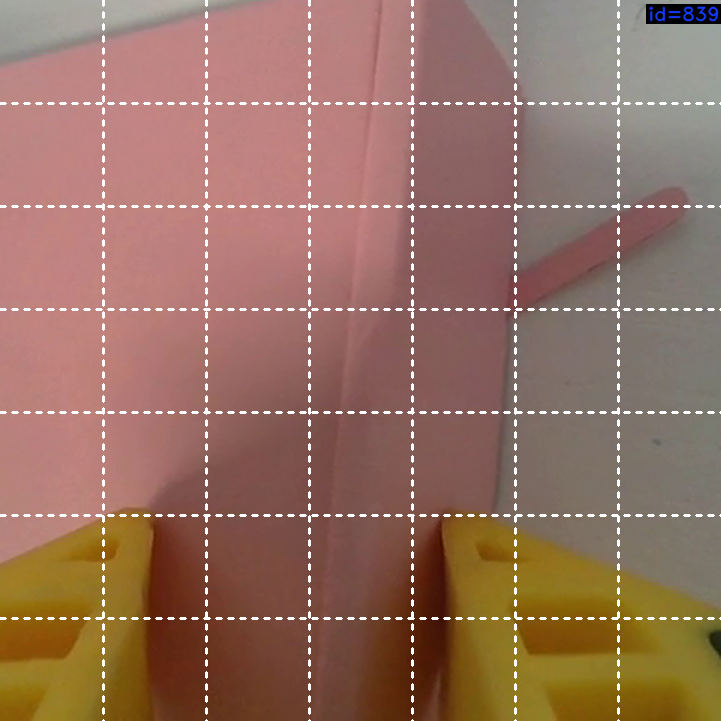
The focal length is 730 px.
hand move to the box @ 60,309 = 34 mm to the left / 22 mm up / 24 mm forward
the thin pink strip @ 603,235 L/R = Right
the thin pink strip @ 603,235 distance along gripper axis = 30 mm
